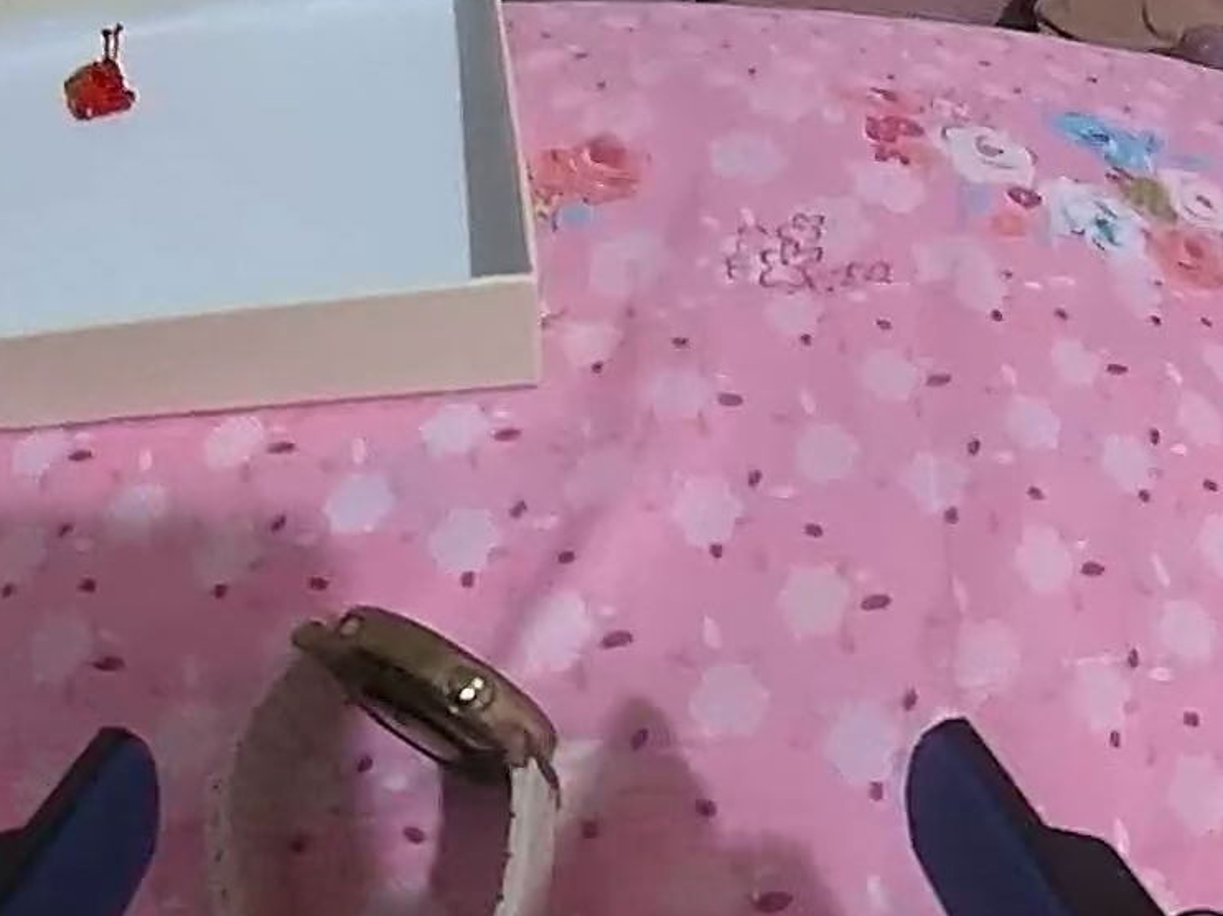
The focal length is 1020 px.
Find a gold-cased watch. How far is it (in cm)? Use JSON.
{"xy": [419, 682], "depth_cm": 15.5}
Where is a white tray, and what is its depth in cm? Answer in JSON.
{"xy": [309, 213], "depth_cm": 29.3}
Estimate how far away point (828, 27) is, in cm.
36.7
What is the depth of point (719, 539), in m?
0.209
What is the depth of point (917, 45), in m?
0.356
